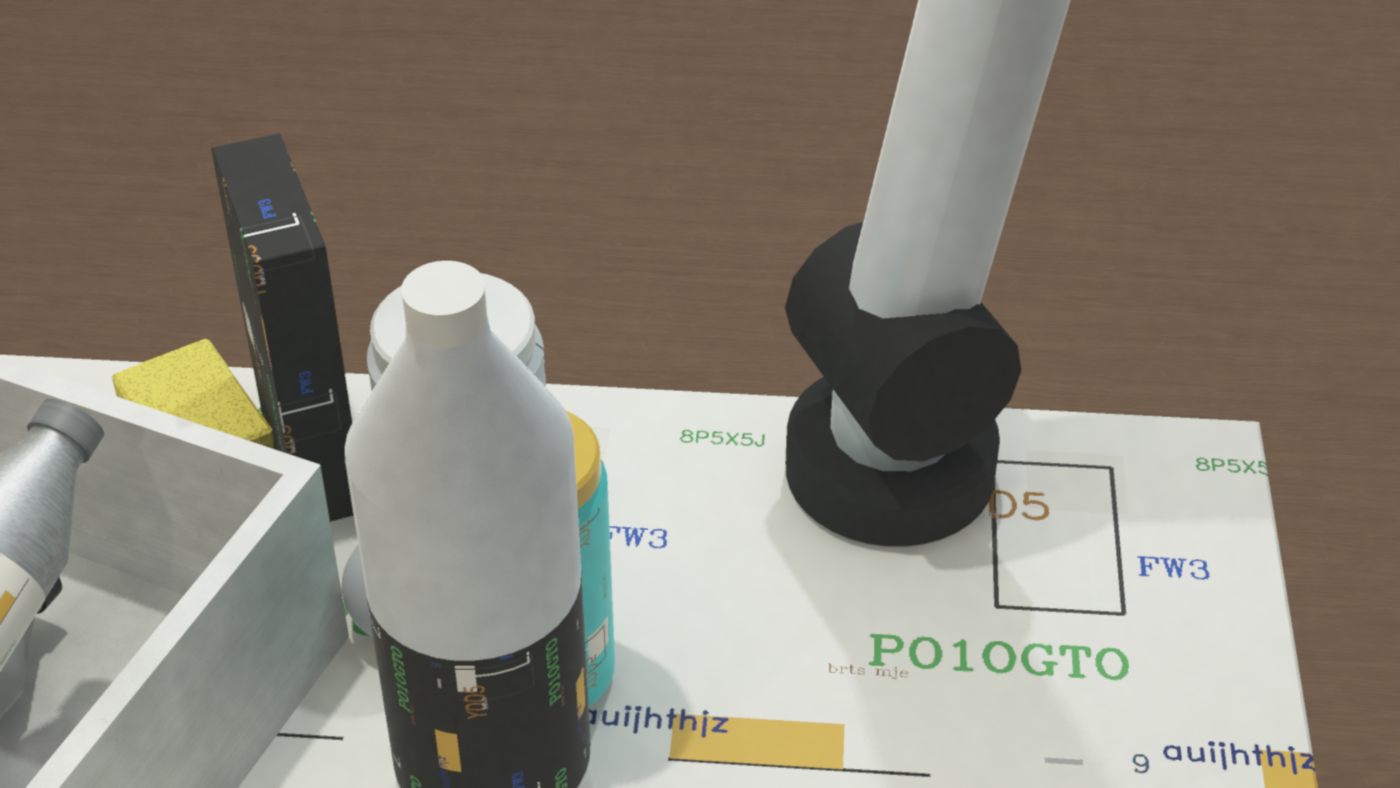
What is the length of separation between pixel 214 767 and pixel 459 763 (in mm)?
138

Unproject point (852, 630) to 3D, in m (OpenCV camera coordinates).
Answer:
(0.075, 0.117, 1.069)

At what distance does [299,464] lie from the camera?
3.227 feet

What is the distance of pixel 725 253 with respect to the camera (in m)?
2.238

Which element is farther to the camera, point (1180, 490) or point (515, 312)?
point (1180, 490)

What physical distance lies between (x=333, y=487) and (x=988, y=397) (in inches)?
13.20

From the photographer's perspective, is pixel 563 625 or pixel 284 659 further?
pixel 284 659

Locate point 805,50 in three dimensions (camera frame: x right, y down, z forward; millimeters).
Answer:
(122, -398, 2507)

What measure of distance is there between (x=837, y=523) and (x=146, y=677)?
1.215 ft

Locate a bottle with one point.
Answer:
[471, 552]

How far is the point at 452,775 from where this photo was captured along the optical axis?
90.8cm

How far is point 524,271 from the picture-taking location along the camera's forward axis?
221.6 cm

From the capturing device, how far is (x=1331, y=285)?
7.222ft

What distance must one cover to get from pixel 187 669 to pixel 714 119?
1563mm

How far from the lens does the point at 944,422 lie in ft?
3.490

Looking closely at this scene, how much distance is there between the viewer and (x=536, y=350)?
1052 millimetres

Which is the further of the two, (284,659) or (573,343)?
(573,343)

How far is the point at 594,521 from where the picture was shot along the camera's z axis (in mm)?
950
